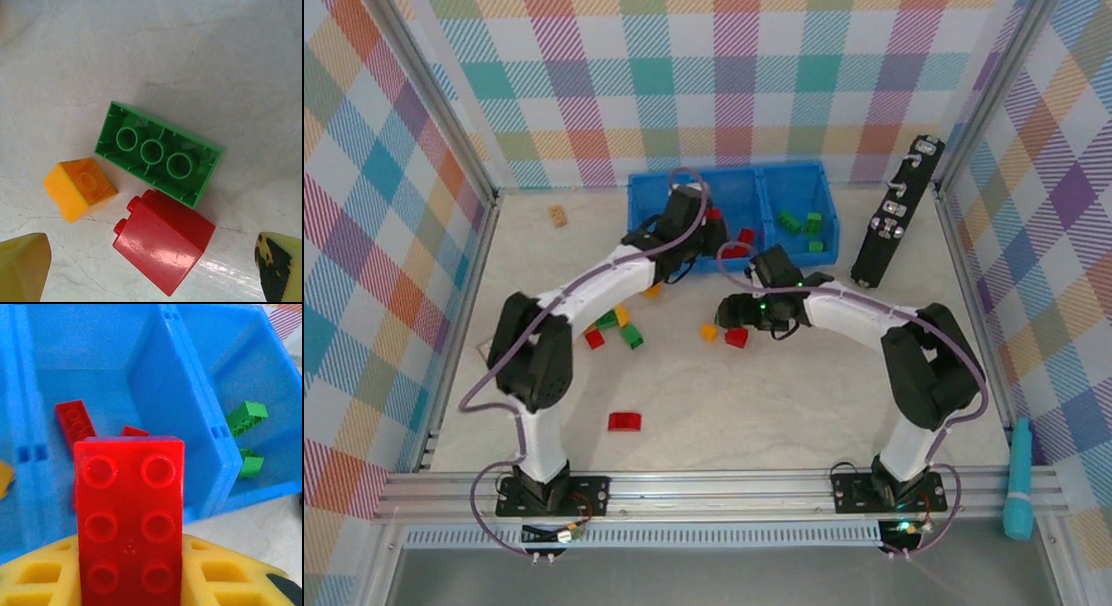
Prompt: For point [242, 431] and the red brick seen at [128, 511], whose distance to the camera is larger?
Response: point [242, 431]

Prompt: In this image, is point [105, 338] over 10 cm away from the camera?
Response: yes

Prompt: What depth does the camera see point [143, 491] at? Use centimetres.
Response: 7.0 cm

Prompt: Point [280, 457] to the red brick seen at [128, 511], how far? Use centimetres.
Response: 31.2 cm

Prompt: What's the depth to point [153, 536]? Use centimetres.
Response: 7.1 cm

